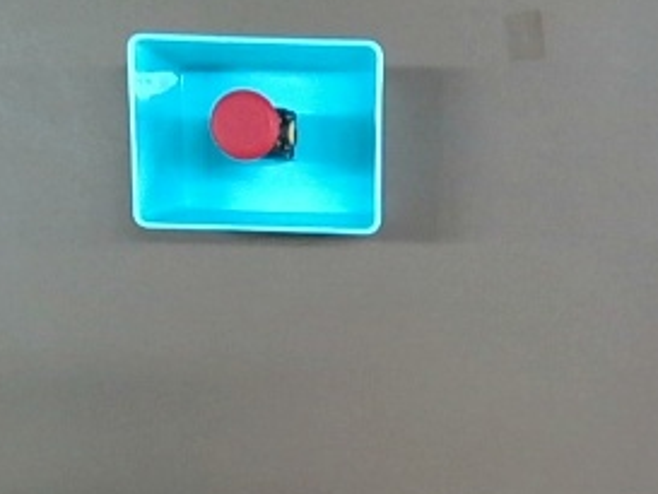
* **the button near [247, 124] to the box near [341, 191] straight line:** 4 inches
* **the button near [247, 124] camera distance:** 22 inches
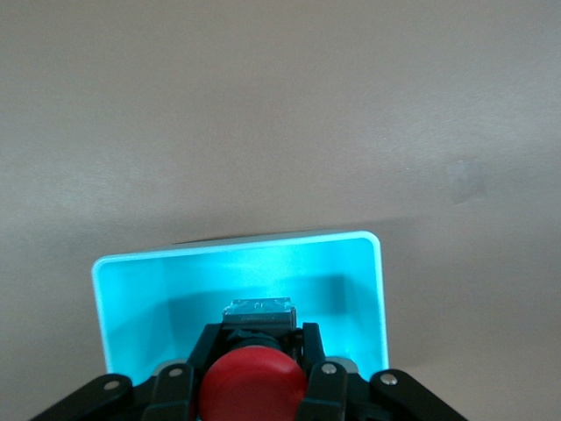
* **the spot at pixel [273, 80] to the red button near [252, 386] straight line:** 7 inches
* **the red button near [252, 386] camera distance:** 4 inches
